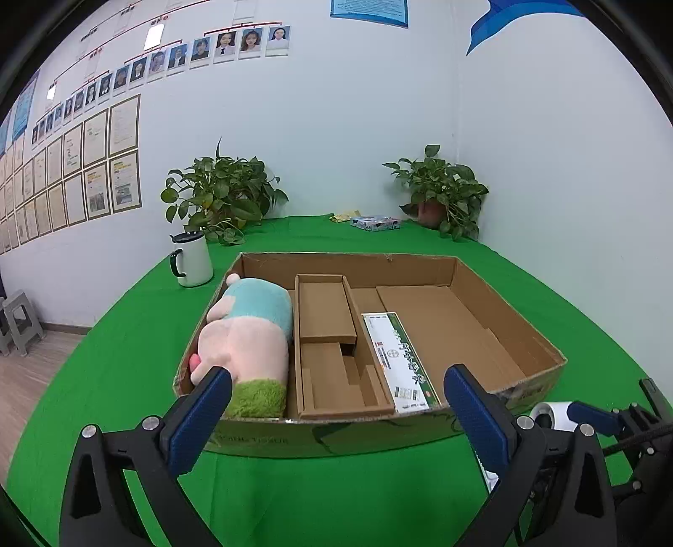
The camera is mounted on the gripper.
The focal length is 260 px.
Could you check if the plush toy is closer to the camera than 50 cm? Write 1 for yes and 0 for no.
=> 1
At which pixel can you see a cardboard insert, and how far away, in centimeters?
=> <328, 328>, 37.9 cm
Where in the image do you see a white mug, and how far from the camera (in centimeters)?
=> <192, 261>, 57.6 cm
